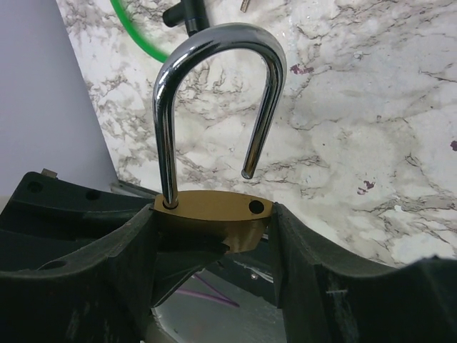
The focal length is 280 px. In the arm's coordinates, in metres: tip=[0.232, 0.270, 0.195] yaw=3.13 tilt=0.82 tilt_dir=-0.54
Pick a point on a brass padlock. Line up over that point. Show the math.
Brass padlock: pixel (233, 217)
Spot straight below the gripper: (219, 210)
Gap right in the picture ≈ 0.016 m
Gap up in the picture ≈ 0.006 m, after correcting for the viewing angle (in raw pixels, the point is below the landing spot)
Picture right, in the arm's axes = (cos(yaw), sin(yaw)) = (cos(3.13), sin(3.13)) = (-1.000, 0.012)
Picture up, in the arm's axes = (-sin(yaw), cos(yaw)) = (-0.012, -1.000)
Move = gap right · picture right + gap up · picture up = 0.016 · (-1.000, 0.012) + 0.006 · (-0.012, -1.000) = (-0.016, -0.006) m
Goal = tip + move = (0.232, 0.270) + (-0.016, -0.006) = (0.216, 0.264) m
Length of the move = √((-0.016)² + (-0.006)²) = 0.017 m
Lined up to begin with (within 0.02 m)? 0.017 < 0.02, so yes
